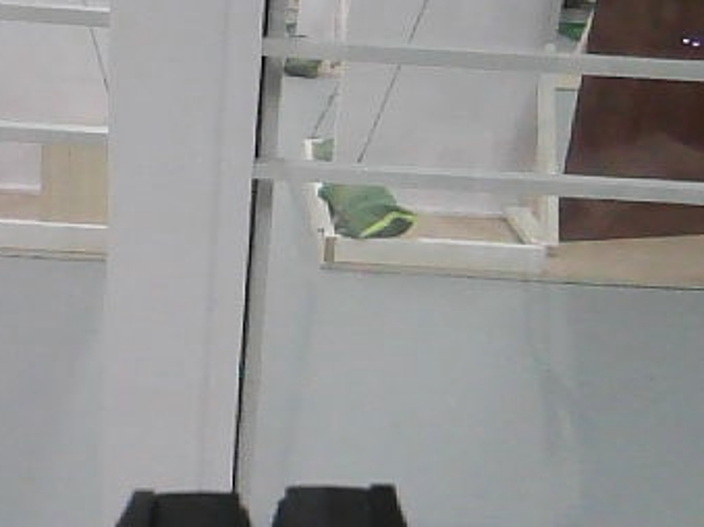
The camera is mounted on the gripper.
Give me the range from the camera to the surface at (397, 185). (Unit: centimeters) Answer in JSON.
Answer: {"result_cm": 56.6}
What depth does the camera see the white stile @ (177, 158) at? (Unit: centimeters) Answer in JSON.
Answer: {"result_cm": 50.2}
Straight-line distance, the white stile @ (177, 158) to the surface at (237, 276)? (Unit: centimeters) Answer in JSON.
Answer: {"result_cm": 7.2}
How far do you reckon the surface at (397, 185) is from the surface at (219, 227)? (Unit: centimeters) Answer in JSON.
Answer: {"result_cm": 10.6}
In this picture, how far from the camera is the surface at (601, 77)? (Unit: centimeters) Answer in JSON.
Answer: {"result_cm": 56.8}
